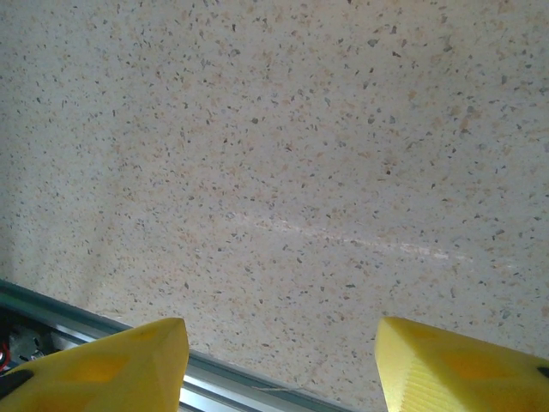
**Estimate depth: the metal frame rail @ (x=86, y=325). Answer in inches. Number only.**
13.1

**Depth reading at the point at (x=190, y=229)? Answer in inches. Number only.**
9.2

**Guess how far the point at (x=189, y=21) is from the lens. Answer in inches. Number only.**
7.1

**Can you tell me whether the point at (x=280, y=195) or the point at (x=439, y=227) is closer to the camera?**
point at (x=439, y=227)

